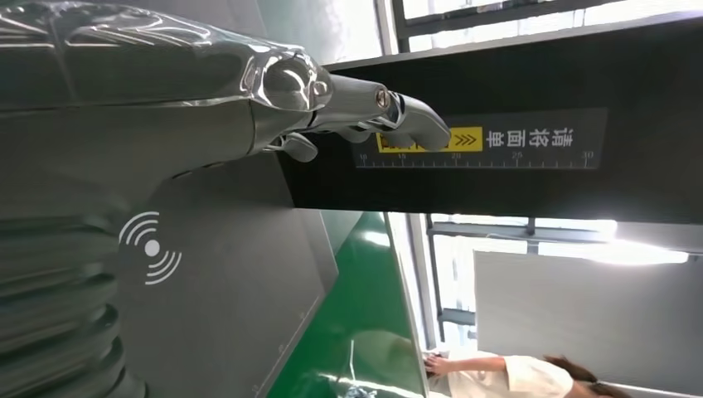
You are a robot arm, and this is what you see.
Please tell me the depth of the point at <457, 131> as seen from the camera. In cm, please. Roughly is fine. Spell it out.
twenty-one centimetres
